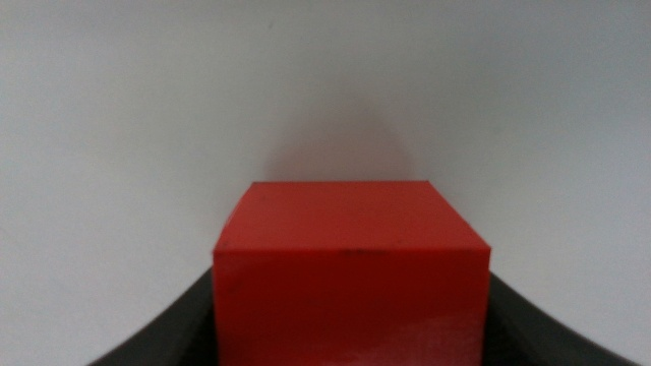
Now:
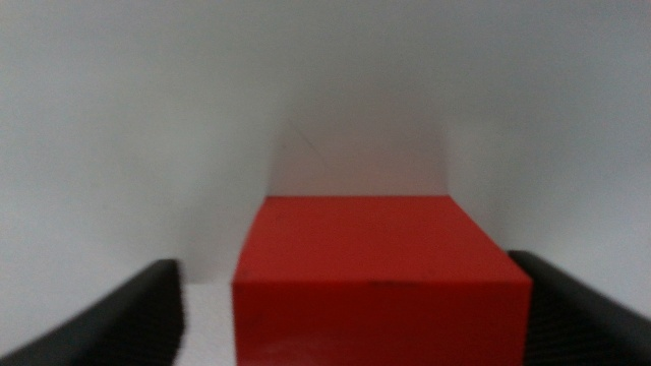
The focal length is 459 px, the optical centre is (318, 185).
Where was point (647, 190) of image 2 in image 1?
hidden
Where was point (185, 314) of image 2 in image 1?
on the gripper
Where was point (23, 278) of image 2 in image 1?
out of view
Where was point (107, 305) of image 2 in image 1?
on the gripper
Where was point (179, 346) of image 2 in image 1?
on the gripper
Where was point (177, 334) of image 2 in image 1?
on the gripper
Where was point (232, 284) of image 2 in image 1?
on the gripper
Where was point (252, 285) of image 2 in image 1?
on the gripper
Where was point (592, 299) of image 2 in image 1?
on the gripper
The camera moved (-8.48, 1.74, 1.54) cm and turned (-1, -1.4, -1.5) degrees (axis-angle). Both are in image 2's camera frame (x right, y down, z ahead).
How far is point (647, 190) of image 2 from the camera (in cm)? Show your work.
Match in image 1: hidden, so can't triangulate
Depth by eye ~ 12.9 cm
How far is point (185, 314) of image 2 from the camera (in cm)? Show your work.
Match in image 1: it moves with the camera, so can't triangulate
Depth by eye ~ 9.4 cm
